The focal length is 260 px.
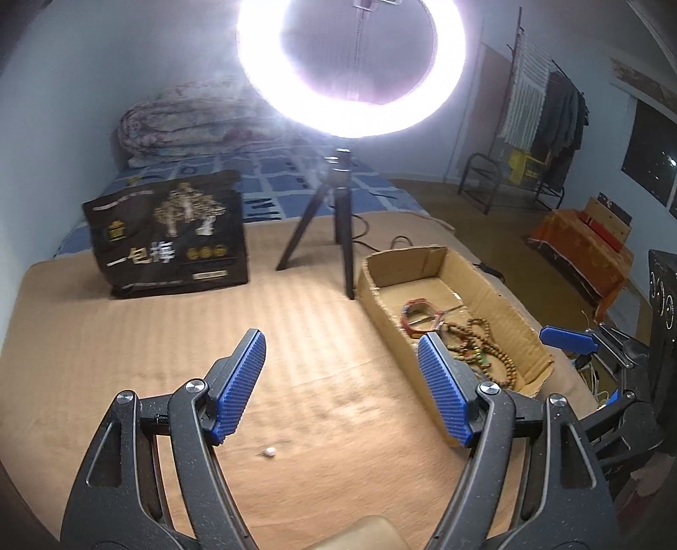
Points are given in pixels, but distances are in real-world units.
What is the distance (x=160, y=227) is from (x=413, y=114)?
360 millimetres

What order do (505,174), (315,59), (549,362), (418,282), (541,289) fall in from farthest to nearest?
(505,174)
(541,289)
(418,282)
(549,362)
(315,59)

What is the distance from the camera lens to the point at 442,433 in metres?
0.23

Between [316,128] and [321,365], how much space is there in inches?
10.88

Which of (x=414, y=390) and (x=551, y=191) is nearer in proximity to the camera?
(x=414, y=390)

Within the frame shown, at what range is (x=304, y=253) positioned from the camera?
0.45m

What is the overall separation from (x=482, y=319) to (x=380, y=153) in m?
1.59

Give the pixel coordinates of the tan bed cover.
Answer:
(127, 338)

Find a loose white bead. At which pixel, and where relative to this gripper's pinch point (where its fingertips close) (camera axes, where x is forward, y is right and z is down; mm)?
(269, 452), offset (69, -67, 146)

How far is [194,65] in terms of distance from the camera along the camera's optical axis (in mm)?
626

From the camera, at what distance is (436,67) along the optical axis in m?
0.23

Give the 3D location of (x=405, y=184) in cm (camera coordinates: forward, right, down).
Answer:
(179.7, 48.4, -60.2)

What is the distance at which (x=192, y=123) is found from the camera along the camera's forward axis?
762mm

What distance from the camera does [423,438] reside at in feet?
0.73

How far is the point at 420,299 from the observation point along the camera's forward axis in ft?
1.17

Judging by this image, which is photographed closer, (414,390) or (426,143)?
(414,390)

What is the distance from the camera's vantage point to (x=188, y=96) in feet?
2.25

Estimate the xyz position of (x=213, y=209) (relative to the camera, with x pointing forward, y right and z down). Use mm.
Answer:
(308, -165, -76)

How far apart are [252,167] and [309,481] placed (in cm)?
86.2
